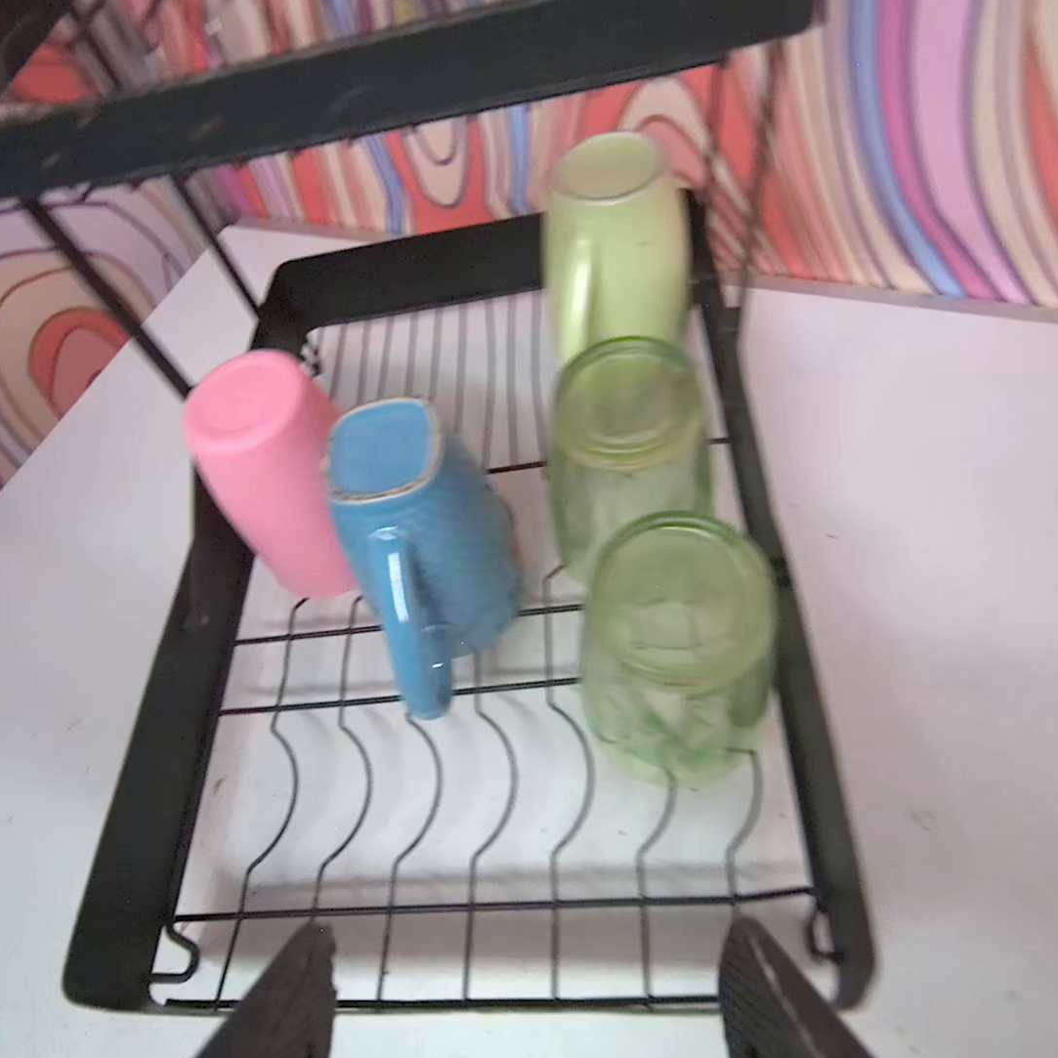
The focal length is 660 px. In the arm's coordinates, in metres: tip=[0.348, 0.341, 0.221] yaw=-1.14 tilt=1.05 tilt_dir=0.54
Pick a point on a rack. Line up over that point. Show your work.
Rack: at (505, 874)
Spot straight below the gripper: (606, 1005)
Offset right in the picture ≈ -0.039 m
Offset up in the picture ≈ 0.047 m
Picture right, in the arm's axes = (cos(yaw), sin(yaw)) = (cos(-1.14), sin(-1.14)) = (0.418, -0.909)
Picture up, in the arm's axes = (-sin(yaw), cos(yaw)) = (0.909, 0.418)
Move = offset right × picture right + offset up × picture up = -0.039 × (0.418, -0.909) + 0.047 × (0.909, 0.418) = (0.026, 0.055) m
Target = tip + move = (0.348, 0.341) + (0.026, 0.055) = (0.374, 0.396) m
Length of the move = √(0.026² + 0.055²) = 0.061 m
Lined up before the move (within 0.02 m)? 0.061 ≥ 0.02, so no
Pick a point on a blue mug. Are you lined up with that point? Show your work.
Blue mug: at (420, 517)
Spot straight below the gripper: (606, 1005)
Offset right in the picture ≈ -0.052 m
Offset up in the picture ≈ 0.151 m
Picture right, in the arm's axes = (cos(yaw), sin(yaw)) = (cos(-1.14), sin(-1.14)) = (0.418, -0.909)
Picture up, in the arm's axes = (-sin(yaw), cos(yaw)) = (0.909, 0.418)
Move = offset right × picture right + offset up × picture up = -0.052 × (0.418, -0.909) + 0.151 × (0.909, 0.418) = (0.116, 0.110) m
Target = tip + move = (0.348, 0.341) + (0.116, 0.110) = (0.464, 0.451) m
Length of the move = √(0.116² + 0.110²) = 0.160 m
Lined up (within 0.02 m)? 0.160 ≥ 0.02, so no
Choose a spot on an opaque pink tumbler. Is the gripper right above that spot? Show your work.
Opaque pink tumbler: at (257, 415)
Spot straight below the gripper: (606, 1005)
Offset right in the picture ≈ -0.125 m
Offset up in the picture ≈ 0.206 m
Picture right, in the arm's axes = (cos(yaw), sin(yaw)) = (cos(-1.14), sin(-1.14)) = (0.418, -0.909)
Picture up, in the arm's axes = (-sin(yaw), cos(yaw)) = (0.909, 0.418)
Move = offset right × picture right + offset up × picture up = -0.125 × (0.418, -0.909) + 0.206 × (0.909, 0.418) = (0.135, 0.200) m
Target = tip + move = (0.348, 0.341) + (0.135, 0.200) = (0.483, 0.541) m
Length of the move = √(0.135² + 0.200²) = 0.241 m
Lined up (within 0.02 m)? 0.241 ≥ 0.02, so no
